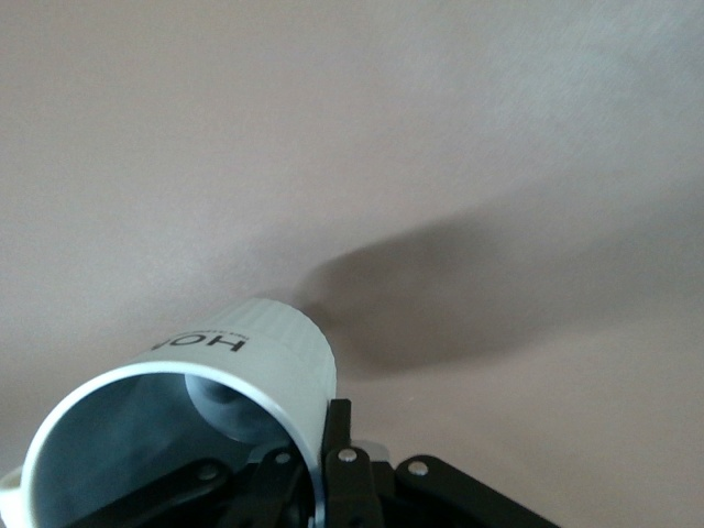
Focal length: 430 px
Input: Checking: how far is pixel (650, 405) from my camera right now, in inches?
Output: About 8.7 inches from the camera.
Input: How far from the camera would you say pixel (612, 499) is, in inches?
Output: Pixel (612, 499) sits about 9.3 inches away.
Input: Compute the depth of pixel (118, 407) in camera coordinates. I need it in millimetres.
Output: Somewhere near 149 millimetres.
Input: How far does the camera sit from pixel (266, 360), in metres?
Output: Its depth is about 0.127 metres.
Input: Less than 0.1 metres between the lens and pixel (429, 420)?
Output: no
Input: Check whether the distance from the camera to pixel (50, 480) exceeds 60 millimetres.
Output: yes
